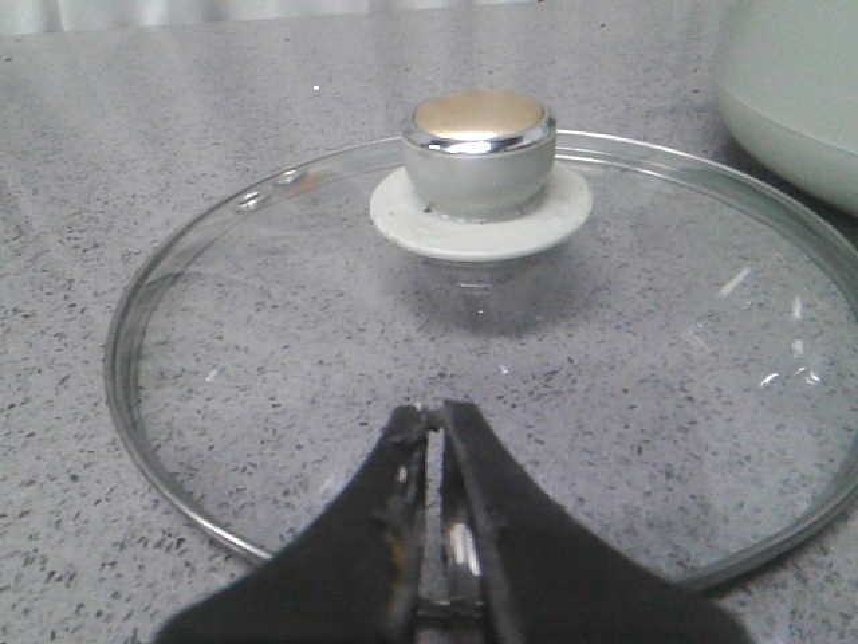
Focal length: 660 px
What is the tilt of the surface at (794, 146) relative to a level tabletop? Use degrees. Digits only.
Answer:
73
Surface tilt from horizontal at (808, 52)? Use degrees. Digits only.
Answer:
87
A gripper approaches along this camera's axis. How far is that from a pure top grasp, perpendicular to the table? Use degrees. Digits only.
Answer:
53
